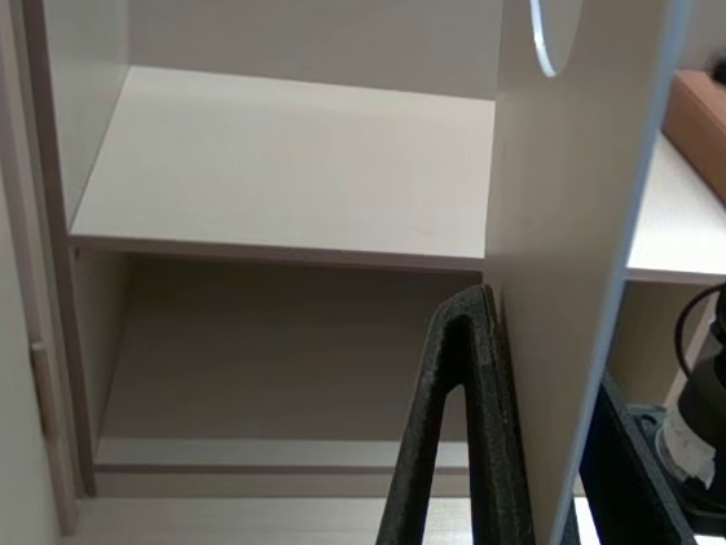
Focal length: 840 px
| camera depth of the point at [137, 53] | 127.3cm |
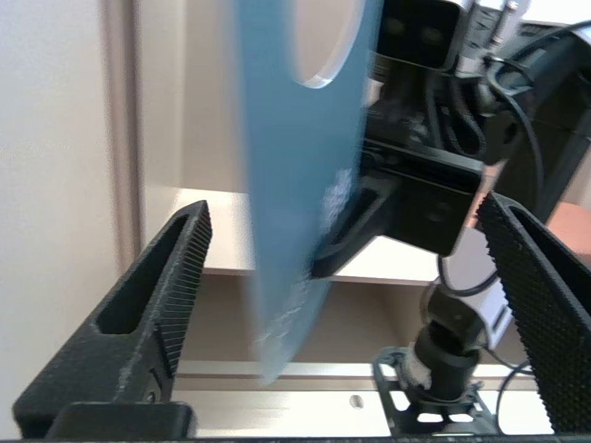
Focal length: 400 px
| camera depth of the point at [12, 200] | 43.1cm |
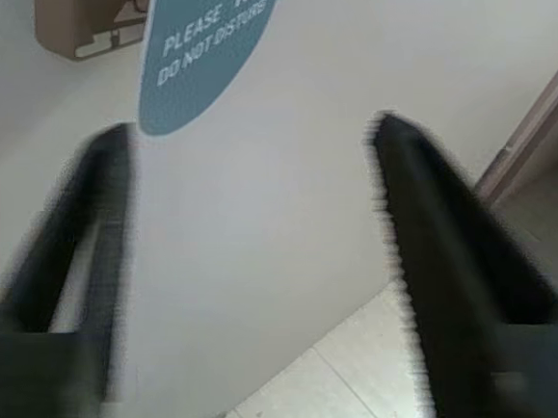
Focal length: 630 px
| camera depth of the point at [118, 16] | 24.4cm |
